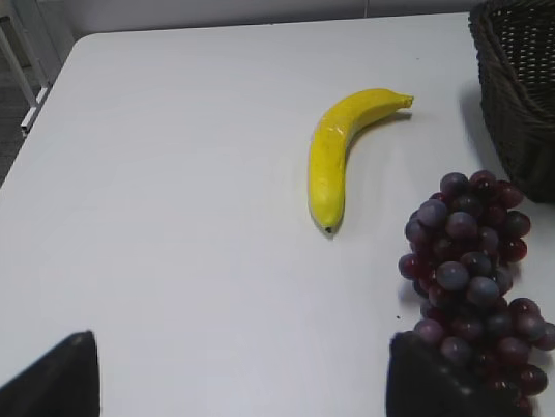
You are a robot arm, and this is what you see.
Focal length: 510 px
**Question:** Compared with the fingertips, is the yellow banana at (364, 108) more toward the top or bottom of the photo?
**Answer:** top

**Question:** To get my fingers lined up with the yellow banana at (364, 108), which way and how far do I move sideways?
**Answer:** 118 mm right

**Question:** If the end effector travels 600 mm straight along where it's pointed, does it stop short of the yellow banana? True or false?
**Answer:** false

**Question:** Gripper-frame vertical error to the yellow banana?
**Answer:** 16 mm up

